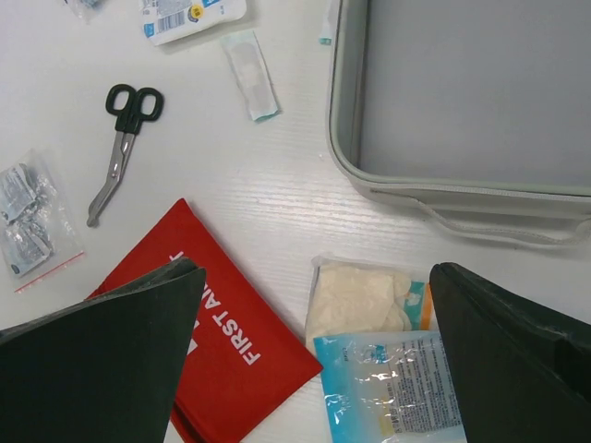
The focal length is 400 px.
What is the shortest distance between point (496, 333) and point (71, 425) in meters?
0.091

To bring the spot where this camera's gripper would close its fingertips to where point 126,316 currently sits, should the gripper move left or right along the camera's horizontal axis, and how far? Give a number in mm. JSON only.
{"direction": "left", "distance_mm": 47}

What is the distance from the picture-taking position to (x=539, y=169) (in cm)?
28.7

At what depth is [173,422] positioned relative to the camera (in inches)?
12.94

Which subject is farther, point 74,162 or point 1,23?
point 1,23

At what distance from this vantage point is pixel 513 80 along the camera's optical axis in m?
0.299

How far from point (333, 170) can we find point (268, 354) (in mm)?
160

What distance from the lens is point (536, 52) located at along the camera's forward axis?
11.64 inches

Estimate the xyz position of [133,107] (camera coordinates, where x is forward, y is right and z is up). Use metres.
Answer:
(0.396, -0.156, 0.111)

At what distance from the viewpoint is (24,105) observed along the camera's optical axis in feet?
1.440

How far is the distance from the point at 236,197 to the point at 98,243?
0.487 ft

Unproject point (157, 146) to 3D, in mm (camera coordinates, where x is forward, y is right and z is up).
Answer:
(389, -131, 72)

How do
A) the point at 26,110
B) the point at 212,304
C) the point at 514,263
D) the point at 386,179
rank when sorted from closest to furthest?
the point at 386,179 → the point at 514,263 → the point at 212,304 → the point at 26,110

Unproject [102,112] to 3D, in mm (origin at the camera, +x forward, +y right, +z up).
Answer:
(410, -192, 110)

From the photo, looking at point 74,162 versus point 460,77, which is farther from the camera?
point 74,162

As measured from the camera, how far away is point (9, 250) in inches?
16.46

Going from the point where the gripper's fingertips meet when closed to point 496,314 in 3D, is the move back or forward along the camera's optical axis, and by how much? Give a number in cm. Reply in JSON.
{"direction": "back", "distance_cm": 5.7}

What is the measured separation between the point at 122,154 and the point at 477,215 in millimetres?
328

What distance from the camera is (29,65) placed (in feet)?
1.454

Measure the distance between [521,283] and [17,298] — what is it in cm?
46.7

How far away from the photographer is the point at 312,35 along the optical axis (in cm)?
35.6

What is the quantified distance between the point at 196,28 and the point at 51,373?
14.45 inches

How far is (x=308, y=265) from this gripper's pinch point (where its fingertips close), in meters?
0.189

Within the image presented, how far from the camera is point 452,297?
0.123 meters

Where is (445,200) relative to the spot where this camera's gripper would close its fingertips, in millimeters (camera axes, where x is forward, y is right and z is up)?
(100, 89, 31)

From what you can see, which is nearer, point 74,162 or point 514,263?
point 514,263

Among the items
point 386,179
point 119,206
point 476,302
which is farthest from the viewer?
point 119,206
